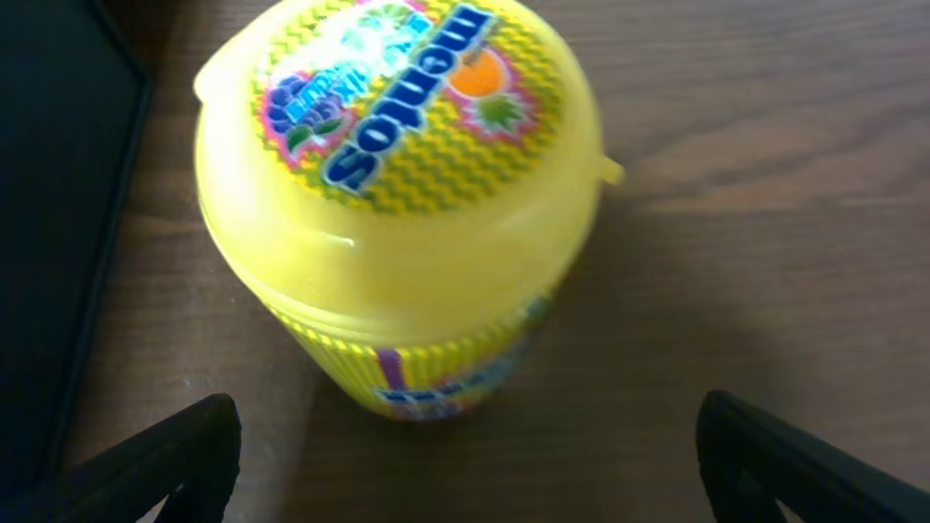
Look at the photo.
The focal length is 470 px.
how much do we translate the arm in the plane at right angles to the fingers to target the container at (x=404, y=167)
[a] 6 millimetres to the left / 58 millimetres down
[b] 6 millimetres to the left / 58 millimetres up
b

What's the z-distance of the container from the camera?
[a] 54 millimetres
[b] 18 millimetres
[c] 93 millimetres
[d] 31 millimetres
a

